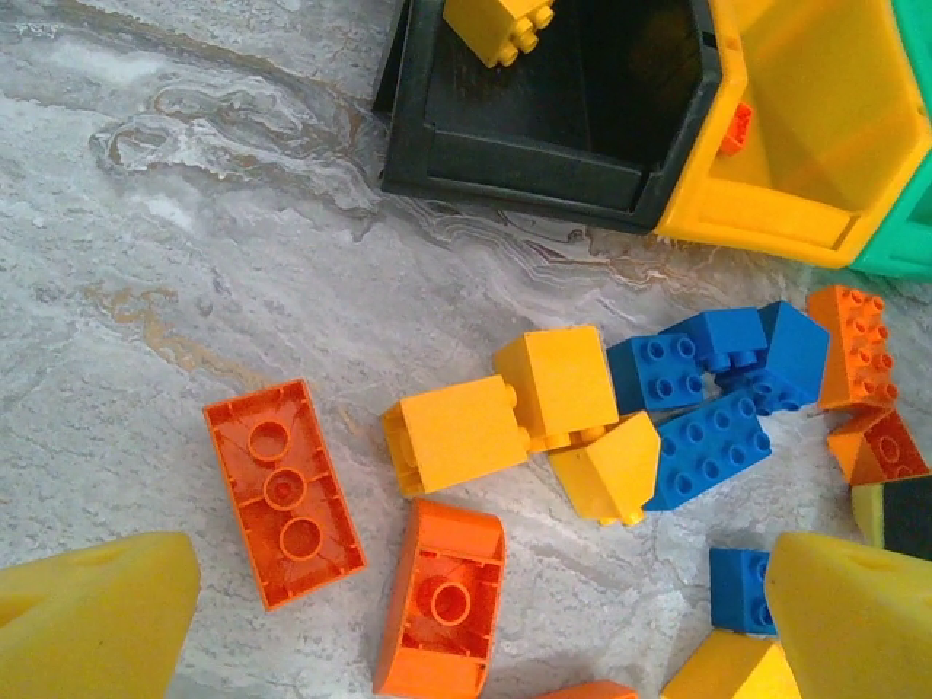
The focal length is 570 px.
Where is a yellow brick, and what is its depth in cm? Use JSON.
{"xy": [452, 436], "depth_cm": 18.9}
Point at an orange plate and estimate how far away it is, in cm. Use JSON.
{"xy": [299, 532], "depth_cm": 17.8}
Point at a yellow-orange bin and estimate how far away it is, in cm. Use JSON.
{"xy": [839, 134], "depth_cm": 28.9}
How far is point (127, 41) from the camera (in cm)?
21.9
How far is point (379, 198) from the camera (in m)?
0.239
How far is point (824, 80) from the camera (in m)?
0.299
